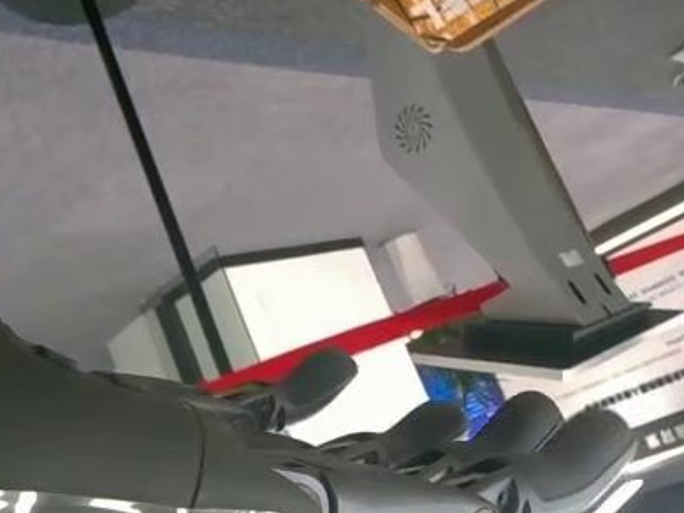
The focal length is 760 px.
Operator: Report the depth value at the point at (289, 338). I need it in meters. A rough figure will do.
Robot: Close to 3.1 m.
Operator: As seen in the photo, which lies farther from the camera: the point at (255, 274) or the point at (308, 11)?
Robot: the point at (255, 274)
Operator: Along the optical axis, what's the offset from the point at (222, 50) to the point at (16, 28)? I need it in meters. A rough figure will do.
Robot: Something like -0.3 m.
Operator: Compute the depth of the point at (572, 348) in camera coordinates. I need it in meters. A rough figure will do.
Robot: Maybe 1.1 m.
